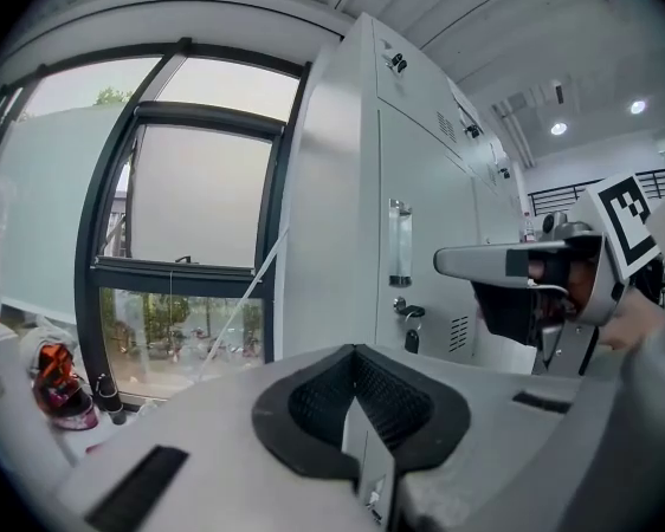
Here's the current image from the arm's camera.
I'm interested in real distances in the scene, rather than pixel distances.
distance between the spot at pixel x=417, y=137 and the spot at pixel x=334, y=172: 16 centimeters.
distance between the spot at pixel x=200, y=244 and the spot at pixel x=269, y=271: 42 centimeters.
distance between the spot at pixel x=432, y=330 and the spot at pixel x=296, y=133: 103 centimeters.
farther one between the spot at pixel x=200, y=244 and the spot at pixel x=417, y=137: The spot at pixel x=200, y=244.
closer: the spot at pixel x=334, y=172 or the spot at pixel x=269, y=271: The spot at pixel x=334, y=172.
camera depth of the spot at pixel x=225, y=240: 85 centimeters.
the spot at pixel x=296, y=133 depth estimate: 80 centimeters.
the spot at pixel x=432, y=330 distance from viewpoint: 24 centimeters.
